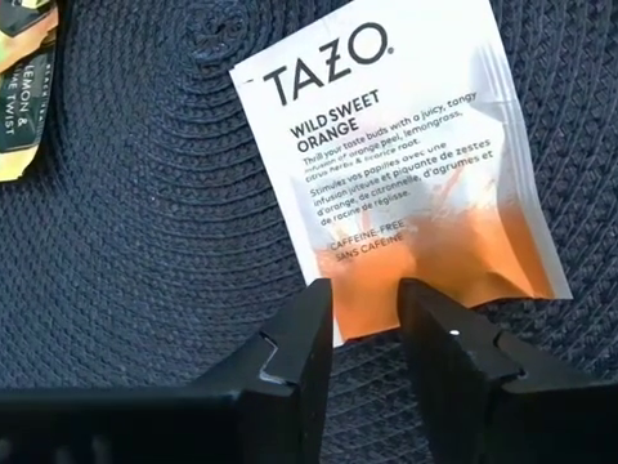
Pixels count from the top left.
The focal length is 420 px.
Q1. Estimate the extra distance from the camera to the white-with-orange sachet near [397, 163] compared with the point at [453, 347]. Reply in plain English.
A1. The white-with-orange sachet near [397, 163] is farther by 3.5 centimetres.

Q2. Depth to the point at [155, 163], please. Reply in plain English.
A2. Depth: 14.5 centimetres.

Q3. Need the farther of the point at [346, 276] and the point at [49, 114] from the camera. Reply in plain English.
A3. I think the point at [49, 114].

